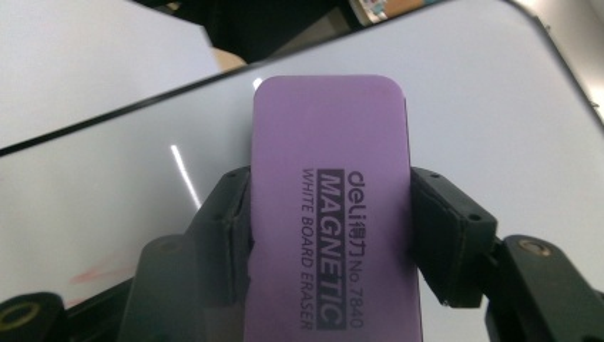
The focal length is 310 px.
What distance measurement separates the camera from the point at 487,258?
6.7 centimetres

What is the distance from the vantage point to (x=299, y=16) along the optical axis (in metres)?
1.095

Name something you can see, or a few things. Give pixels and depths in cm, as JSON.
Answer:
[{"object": "whiteboard", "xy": [492, 91], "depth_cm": 14.3}]

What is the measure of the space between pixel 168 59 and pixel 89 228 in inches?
9.41

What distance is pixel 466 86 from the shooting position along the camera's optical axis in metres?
0.142

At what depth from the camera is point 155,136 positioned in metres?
0.120

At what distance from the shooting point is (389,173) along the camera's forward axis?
0.286 ft

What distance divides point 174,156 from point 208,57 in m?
0.274

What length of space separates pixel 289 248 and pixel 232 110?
0.221 ft

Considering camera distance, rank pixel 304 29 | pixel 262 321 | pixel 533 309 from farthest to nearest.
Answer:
pixel 304 29 → pixel 262 321 → pixel 533 309

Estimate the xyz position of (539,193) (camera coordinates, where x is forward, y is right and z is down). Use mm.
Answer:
(135, 105, 10)

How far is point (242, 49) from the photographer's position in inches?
50.42

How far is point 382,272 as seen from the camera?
0.269ft

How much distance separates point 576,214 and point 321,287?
0.129m

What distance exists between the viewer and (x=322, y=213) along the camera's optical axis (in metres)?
0.085

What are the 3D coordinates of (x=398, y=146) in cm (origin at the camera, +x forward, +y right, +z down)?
(8.9, 2.8, -0.7)

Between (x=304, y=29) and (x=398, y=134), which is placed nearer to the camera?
(x=398, y=134)

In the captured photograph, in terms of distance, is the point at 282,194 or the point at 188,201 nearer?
the point at 282,194
